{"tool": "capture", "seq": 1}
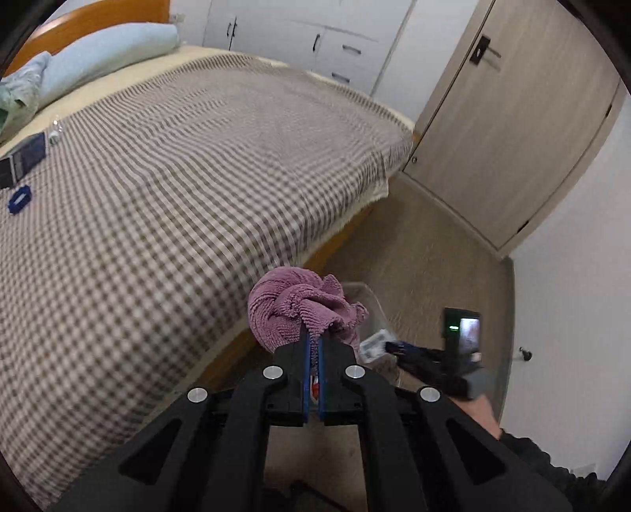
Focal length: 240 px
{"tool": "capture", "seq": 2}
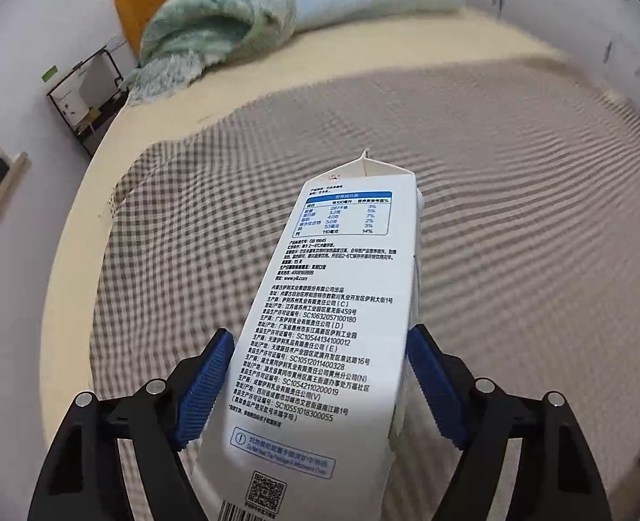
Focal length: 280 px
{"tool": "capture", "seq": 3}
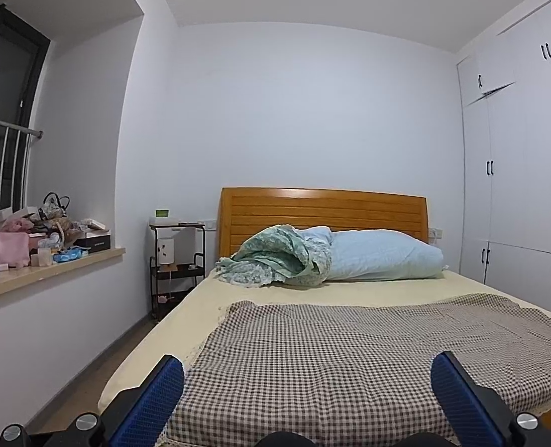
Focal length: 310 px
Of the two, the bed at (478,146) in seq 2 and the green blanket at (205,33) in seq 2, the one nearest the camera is the bed.
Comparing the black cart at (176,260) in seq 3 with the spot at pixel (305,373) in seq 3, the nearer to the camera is the spot at pixel (305,373) in seq 3.
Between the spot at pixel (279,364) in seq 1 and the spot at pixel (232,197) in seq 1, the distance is 22.9 centimeters.
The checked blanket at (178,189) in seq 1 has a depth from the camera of 25.2 centimeters.
